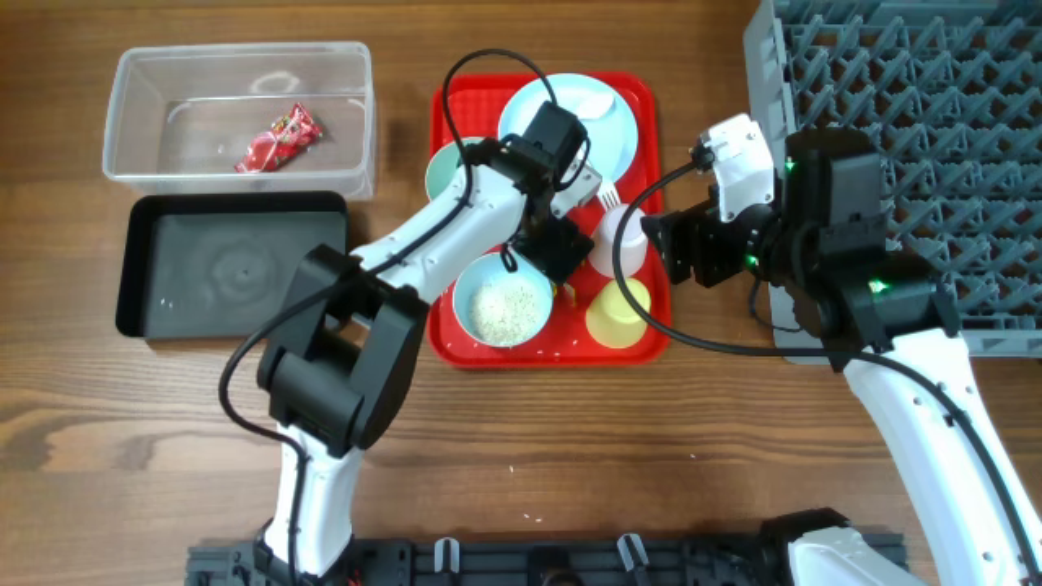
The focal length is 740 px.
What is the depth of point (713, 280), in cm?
64.7
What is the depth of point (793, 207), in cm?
54.9
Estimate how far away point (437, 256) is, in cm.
54.2
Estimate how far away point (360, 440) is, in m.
0.509
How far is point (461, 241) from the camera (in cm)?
56.5
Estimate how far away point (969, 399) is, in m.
0.452
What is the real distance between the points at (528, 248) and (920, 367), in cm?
45.0
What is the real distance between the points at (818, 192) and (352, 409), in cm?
35.9
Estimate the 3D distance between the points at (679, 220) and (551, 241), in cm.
21.7
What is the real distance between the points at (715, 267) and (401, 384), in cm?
29.2
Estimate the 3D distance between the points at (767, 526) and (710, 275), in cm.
26.3
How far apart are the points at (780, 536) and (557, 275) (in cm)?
35.0
